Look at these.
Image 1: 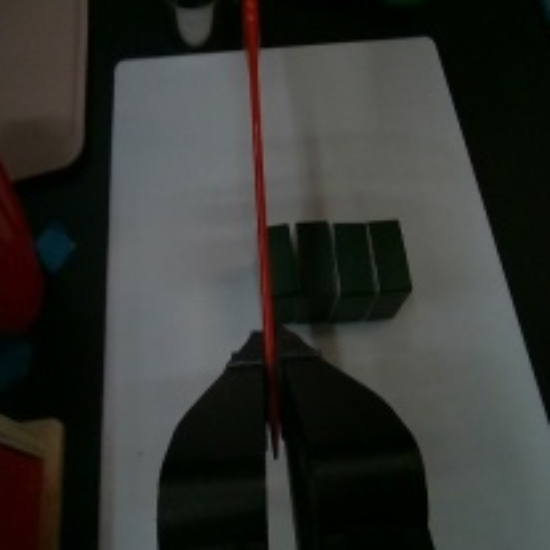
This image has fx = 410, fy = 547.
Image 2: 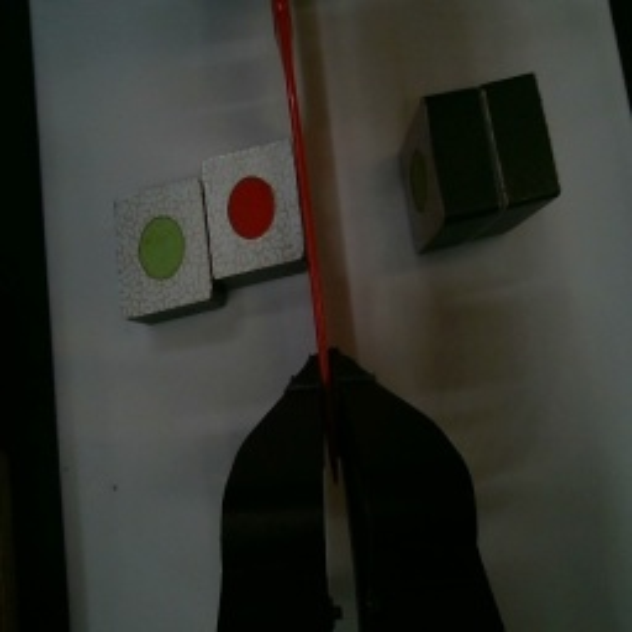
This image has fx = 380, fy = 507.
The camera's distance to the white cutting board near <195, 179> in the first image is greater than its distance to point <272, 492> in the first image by eight centimetres.
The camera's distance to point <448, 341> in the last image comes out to sixteen centimetres.
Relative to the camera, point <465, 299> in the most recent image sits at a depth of sixteen centimetres.
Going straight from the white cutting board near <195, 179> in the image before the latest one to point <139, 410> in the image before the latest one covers fourteen centimetres.
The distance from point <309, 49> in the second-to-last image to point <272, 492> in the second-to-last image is twenty-eight centimetres.
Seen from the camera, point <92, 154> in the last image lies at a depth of sixteen centimetres.
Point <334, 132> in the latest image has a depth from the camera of seventeen centimetres.
